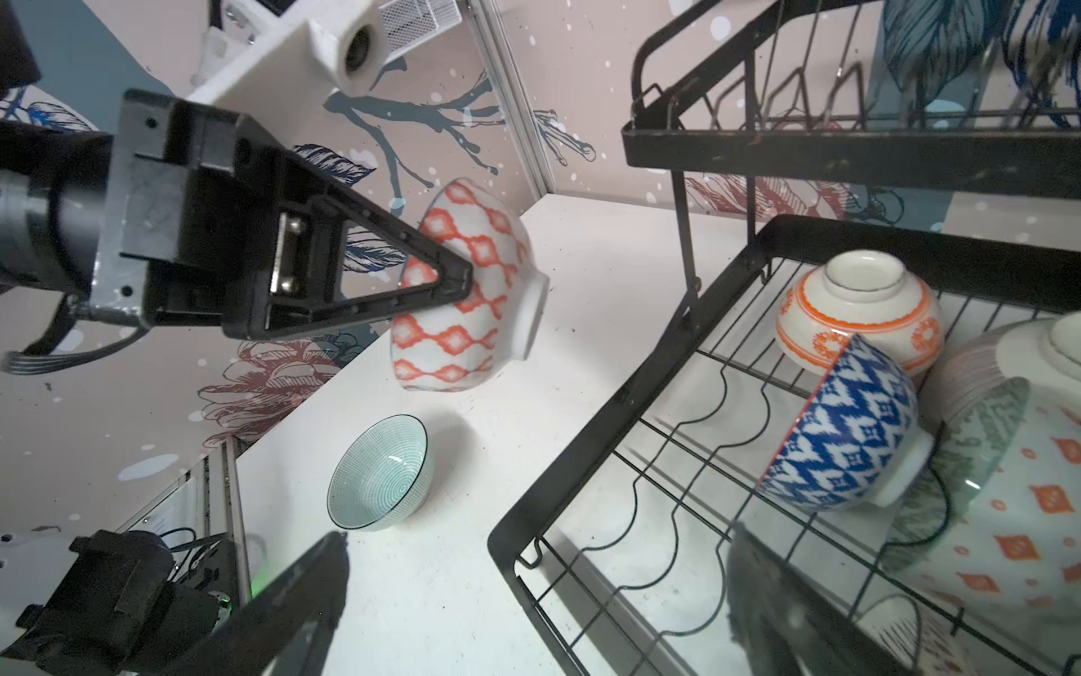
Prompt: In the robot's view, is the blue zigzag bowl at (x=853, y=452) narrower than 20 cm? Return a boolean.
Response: true

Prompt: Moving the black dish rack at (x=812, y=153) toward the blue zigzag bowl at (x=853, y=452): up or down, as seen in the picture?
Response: down

